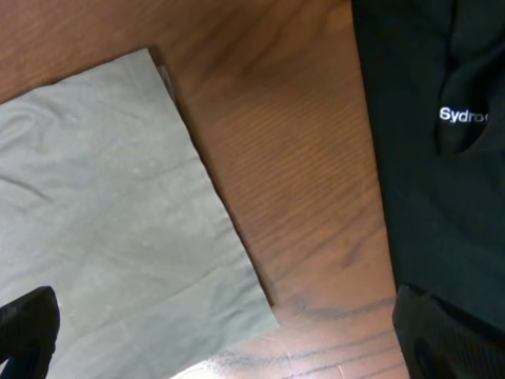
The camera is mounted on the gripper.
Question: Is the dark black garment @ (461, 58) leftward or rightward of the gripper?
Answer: right

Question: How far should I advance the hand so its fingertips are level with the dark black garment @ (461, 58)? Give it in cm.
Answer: 20.6

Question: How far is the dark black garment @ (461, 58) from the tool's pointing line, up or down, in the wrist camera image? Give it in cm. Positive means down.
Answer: -5.4

